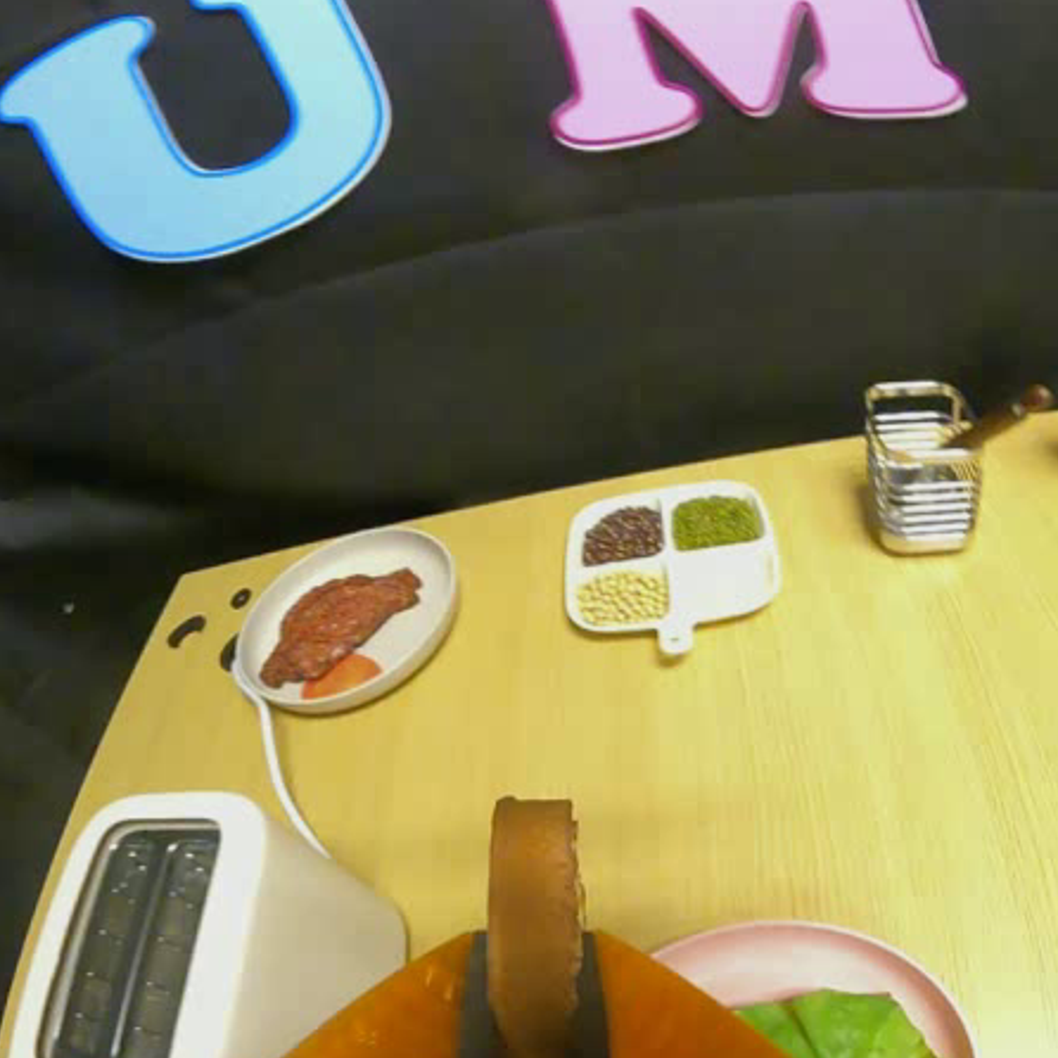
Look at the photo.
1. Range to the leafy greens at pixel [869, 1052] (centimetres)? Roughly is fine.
27 cm
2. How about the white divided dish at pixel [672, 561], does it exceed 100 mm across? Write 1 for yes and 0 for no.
1
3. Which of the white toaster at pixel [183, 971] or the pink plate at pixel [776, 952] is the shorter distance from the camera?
the white toaster
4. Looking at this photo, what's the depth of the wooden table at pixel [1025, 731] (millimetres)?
395 mm
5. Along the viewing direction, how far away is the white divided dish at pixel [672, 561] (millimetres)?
567 mm
